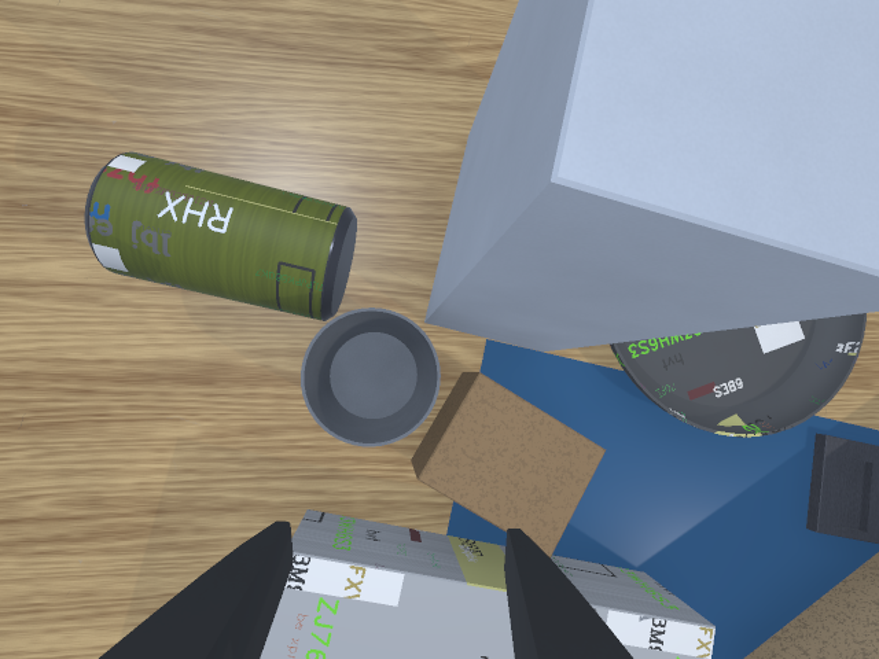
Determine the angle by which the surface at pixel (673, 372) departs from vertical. 90 deg
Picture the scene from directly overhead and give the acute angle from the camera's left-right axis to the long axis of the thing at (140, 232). 12 deg
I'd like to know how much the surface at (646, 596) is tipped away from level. 90 deg
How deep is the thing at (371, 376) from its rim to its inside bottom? 7.0 centimeters
